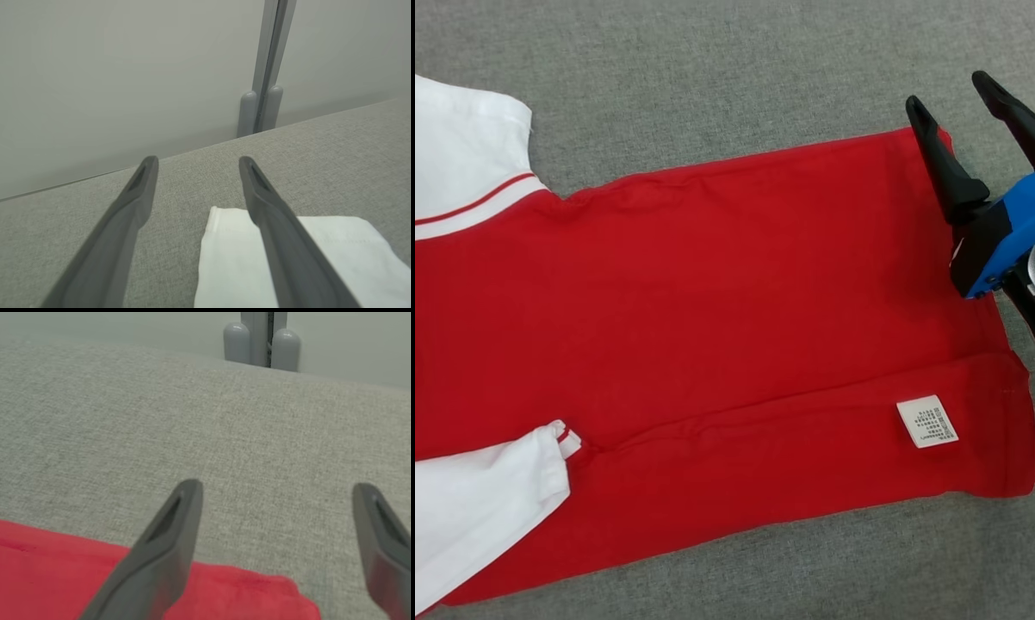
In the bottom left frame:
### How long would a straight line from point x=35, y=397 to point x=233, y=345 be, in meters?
0.358 m

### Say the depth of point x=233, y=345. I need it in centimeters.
54.5 cm

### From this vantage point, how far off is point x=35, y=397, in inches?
9.5 in

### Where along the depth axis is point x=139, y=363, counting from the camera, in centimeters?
26.4 cm

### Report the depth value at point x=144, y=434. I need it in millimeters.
211 mm

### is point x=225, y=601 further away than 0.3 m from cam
nope

